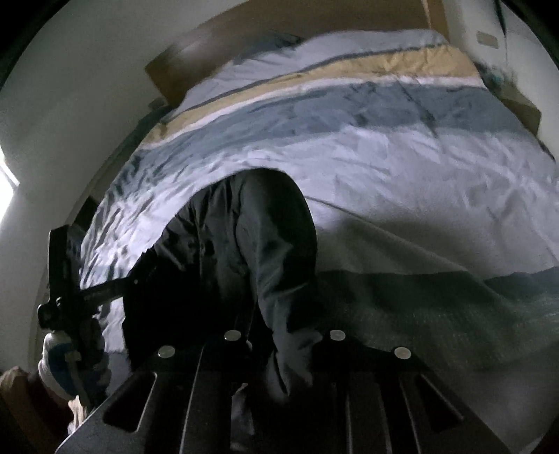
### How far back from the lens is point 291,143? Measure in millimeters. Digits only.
434

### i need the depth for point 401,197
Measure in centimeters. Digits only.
26.6

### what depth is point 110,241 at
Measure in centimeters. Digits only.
55.6

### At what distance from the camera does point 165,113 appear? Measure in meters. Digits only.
1.251

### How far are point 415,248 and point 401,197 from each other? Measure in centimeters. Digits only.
8.3

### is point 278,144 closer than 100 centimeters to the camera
Yes.

